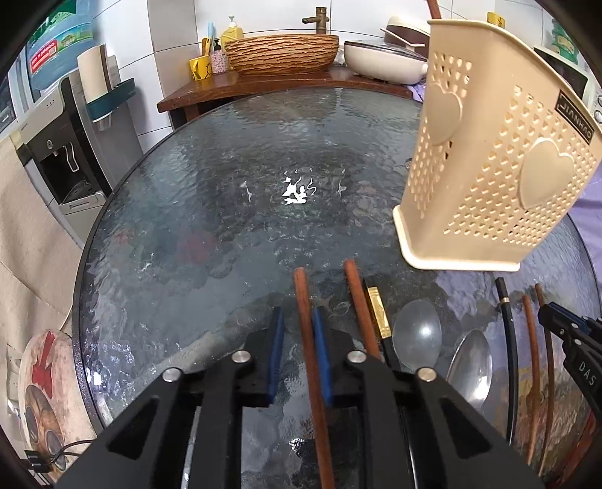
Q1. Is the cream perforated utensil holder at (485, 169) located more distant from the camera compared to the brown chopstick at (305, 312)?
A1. no

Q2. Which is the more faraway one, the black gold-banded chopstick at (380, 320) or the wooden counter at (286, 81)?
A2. the wooden counter

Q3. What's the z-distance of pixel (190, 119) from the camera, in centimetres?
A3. roughly 59.9 cm

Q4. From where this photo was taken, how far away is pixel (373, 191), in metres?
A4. roughly 0.202 m

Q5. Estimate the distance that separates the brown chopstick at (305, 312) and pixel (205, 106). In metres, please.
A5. roughly 0.755 m

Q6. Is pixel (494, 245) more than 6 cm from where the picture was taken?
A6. yes

